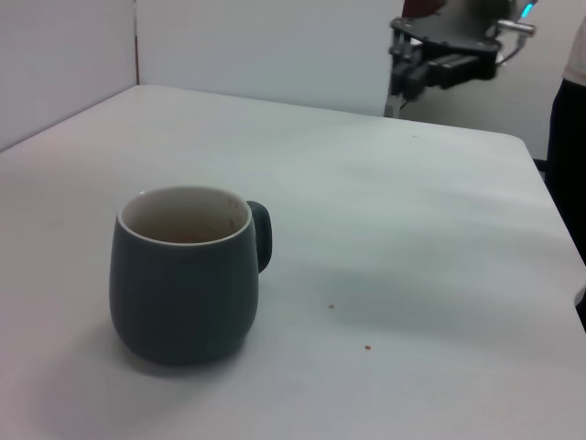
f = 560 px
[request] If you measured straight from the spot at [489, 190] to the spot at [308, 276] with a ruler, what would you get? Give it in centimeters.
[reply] Close to 28.6 cm.
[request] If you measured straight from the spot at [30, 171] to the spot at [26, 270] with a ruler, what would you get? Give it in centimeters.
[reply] Close to 18.6 cm.
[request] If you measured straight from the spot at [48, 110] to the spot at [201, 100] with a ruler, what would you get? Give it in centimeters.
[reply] Close to 23.4 cm.
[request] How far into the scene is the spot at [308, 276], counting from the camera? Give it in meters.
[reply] Somewhere near 0.432 m.
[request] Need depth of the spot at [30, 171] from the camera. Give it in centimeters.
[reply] I'd estimate 56.0 cm.
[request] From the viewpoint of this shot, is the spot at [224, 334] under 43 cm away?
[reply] yes
